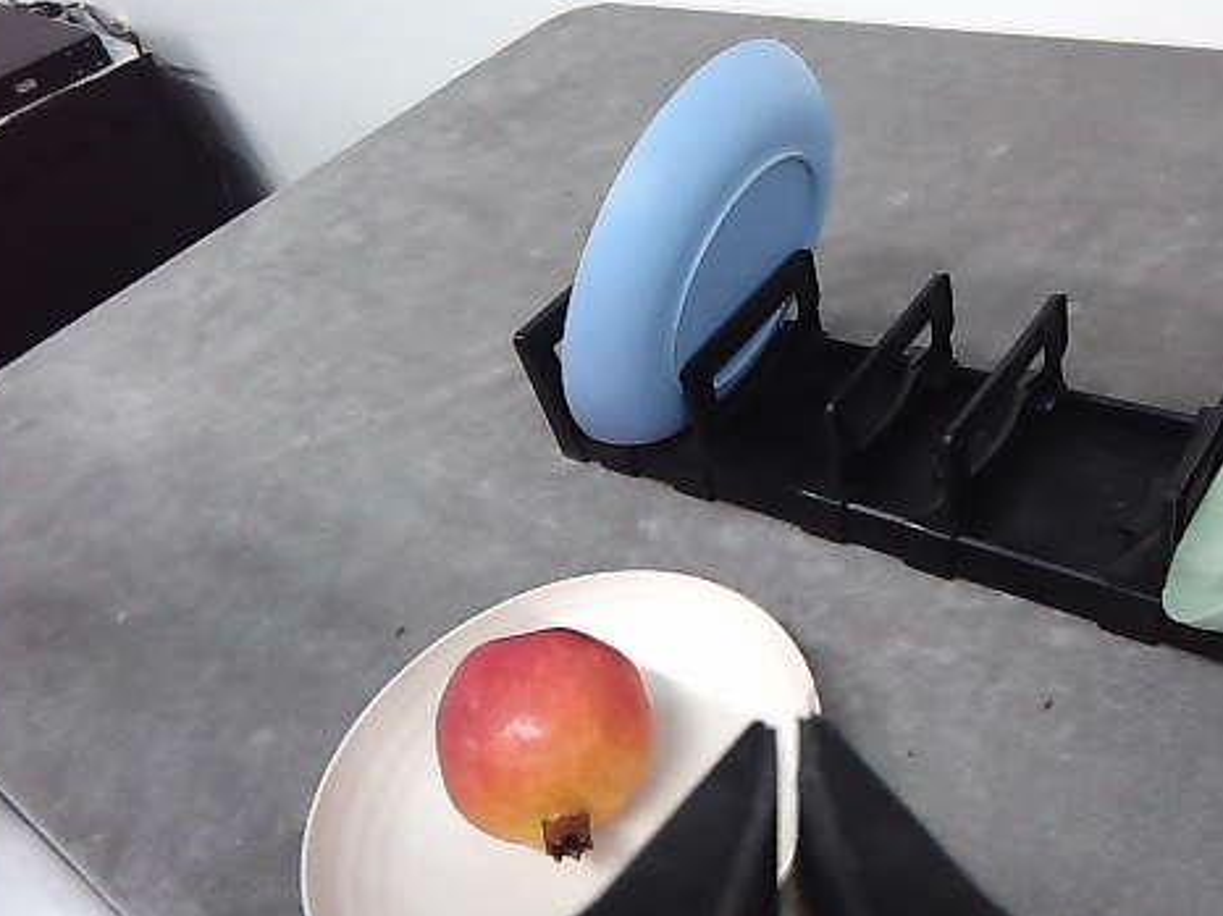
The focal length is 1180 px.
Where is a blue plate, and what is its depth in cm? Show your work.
Pixel: (723, 187)
Opposite edges: (570, 411), (810, 73)
Span in pixels = sqrt((810 - 570)^2 + (411 - 73)^2) = 415 px
Physical span ≈ 18.3 cm
Distance = focal length * physical span / span in pixels = 1180 * 18.3 / 415 = 52.0 cm
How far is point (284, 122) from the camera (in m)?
1.645
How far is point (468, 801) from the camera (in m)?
0.416
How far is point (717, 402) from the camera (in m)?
0.572
